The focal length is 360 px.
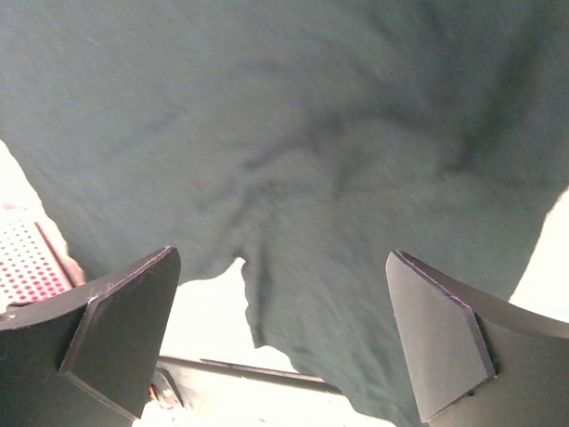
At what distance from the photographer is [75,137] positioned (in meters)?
0.400

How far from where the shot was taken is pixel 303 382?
0.344m

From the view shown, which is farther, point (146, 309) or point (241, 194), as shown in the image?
point (241, 194)

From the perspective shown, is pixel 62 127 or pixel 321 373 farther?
pixel 62 127

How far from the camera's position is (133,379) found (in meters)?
0.107

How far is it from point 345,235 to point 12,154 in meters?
0.552

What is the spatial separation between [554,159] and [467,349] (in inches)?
4.58

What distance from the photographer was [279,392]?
0.375m

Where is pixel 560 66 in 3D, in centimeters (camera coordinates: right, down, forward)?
(10.8, -5.8, 13.9)

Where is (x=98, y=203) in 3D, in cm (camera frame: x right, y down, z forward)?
(-22.3, -1.2, 43.6)

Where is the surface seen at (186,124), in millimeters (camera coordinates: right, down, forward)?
(-77, -69, 283)

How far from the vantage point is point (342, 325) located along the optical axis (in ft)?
0.915

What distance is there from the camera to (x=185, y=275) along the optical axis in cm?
38.7

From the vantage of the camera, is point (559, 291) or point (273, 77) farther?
point (273, 77)

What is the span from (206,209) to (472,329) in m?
0.260

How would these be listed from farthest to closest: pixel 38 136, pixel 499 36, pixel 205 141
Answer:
pixel 38 136, pixel 205 141, pixel 499 36

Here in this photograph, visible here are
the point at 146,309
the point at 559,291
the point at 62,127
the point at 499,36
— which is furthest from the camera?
the point at 62,127

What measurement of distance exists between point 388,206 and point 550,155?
0.081 meters

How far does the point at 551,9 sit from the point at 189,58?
0.206 m

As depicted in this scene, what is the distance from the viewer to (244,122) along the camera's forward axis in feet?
0.809

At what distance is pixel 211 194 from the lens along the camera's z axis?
30.1cm

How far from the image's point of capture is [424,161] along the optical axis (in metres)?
0.187

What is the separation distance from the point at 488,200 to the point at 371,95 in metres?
0.079
